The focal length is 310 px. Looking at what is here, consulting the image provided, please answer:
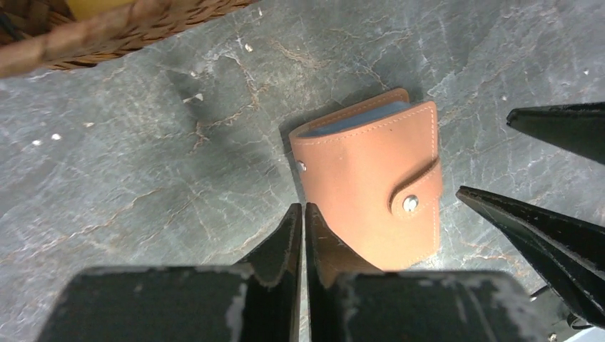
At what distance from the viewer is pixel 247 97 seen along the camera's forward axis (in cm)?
14.7

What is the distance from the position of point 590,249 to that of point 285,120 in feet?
0.444

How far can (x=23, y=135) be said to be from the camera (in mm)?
124

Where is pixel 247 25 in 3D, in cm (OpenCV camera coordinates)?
(-2.6, -6.4, 13.5)

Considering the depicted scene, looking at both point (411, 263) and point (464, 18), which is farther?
point (411, 263)

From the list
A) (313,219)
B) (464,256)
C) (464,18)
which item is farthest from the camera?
(464,256)

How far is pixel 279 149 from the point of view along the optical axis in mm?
162

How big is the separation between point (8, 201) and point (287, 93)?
0.131 m

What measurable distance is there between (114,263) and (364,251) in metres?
0.134

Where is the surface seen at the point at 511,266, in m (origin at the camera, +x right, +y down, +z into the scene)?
(0.184, 0.086, 0.277)

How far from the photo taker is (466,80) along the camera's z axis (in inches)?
7.22

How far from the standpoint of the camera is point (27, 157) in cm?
12.7

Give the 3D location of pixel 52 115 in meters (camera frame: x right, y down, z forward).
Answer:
(-0.104, -0.023, 0.124)

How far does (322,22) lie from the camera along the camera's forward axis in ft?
0.474

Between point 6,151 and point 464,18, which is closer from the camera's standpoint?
point 6,151

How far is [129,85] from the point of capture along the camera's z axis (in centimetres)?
12.9

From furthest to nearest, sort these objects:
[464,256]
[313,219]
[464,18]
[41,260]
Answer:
[464,256] > [464,18] > [41,260] > [313,219]

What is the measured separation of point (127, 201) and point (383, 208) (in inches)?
5.10

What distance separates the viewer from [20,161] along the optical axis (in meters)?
0.127

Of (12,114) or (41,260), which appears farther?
(41,260)

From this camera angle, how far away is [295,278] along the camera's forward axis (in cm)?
6.7

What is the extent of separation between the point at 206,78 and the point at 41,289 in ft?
0.433

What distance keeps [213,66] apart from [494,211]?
145 millimetres
